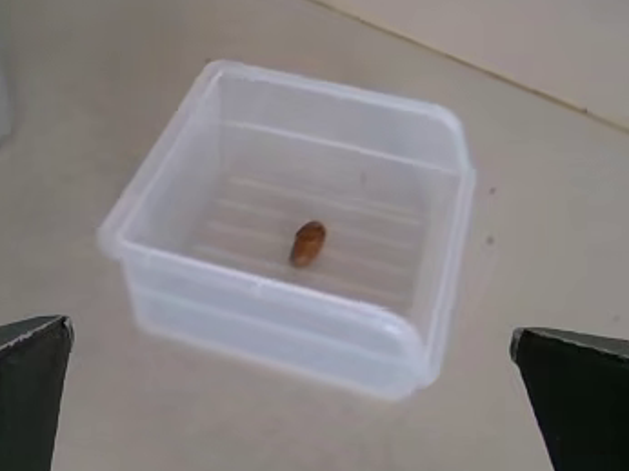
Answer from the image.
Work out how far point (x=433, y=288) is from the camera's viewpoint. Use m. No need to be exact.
Maybe 0.26 m.
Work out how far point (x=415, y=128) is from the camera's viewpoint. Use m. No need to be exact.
Maybe 0.28 m.
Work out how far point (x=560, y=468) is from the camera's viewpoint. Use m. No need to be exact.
Maybe 0.09 m.
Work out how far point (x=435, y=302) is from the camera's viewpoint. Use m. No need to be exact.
Maybe 0.25 m.
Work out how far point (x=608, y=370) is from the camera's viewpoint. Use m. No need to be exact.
Maybe 0.08 m.
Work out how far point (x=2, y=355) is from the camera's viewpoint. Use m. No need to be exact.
Maybe 0.07 m.
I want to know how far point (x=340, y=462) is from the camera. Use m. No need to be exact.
Looks like 0.21 m.
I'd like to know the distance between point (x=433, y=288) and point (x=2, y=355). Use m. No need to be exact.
Roughly 0.20 m in a straight line.
